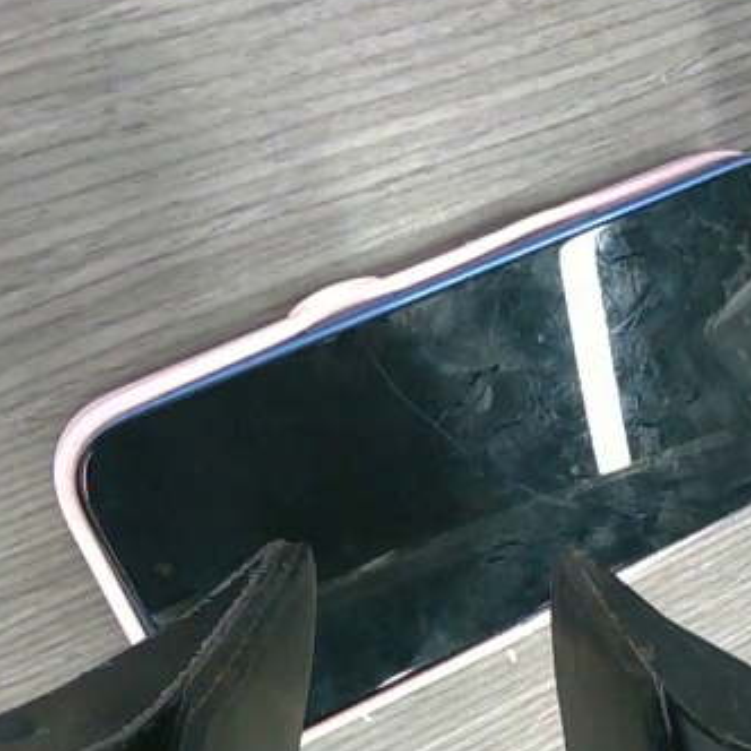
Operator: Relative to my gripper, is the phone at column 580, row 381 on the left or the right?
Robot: right
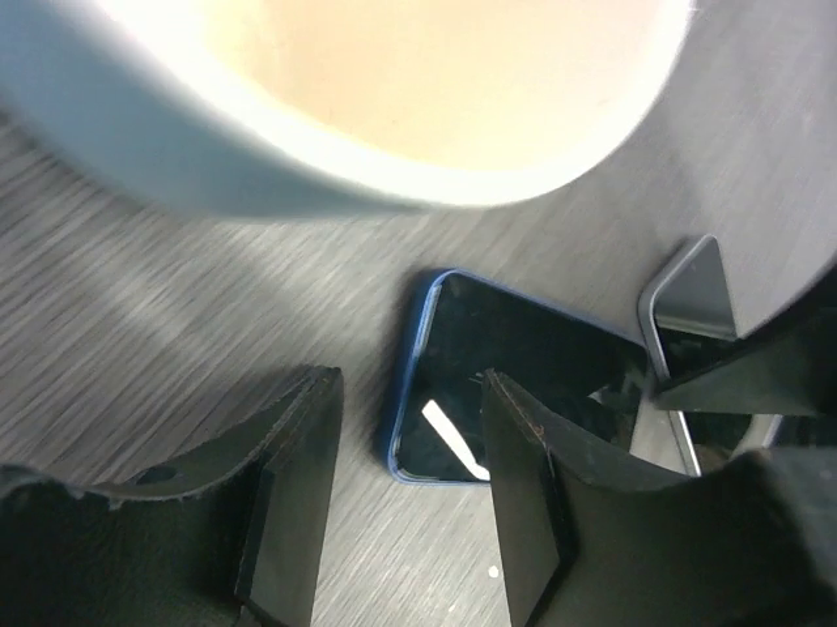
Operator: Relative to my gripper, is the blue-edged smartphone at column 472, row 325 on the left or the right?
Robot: right
